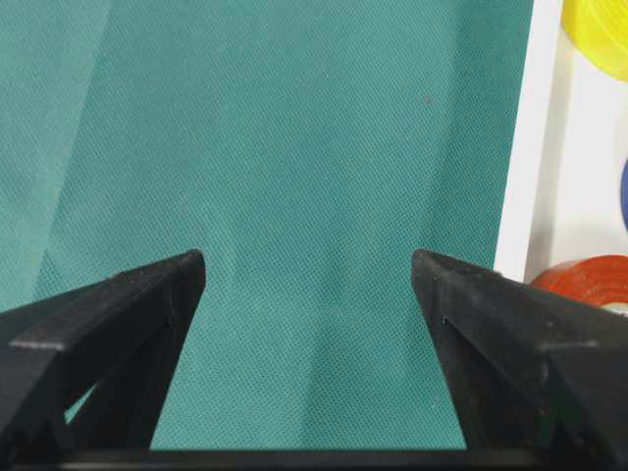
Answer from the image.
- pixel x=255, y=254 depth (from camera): 24.2 cm
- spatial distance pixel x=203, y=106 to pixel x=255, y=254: 6.1 cm
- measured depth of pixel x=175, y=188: 24.0 cm
